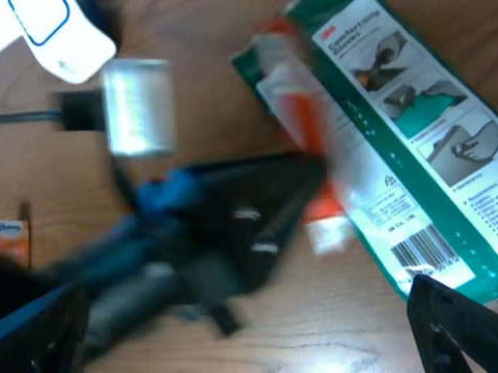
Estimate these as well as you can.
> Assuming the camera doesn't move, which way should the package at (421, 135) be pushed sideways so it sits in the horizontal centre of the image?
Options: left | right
left
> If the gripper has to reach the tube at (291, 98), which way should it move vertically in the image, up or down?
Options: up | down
up
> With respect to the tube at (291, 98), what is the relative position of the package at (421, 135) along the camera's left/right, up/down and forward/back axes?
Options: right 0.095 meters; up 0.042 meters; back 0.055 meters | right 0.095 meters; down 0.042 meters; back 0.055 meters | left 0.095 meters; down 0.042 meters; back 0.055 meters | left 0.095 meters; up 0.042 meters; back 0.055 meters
right 0.095 meters; down 0.042 meters; back 0.055 meters
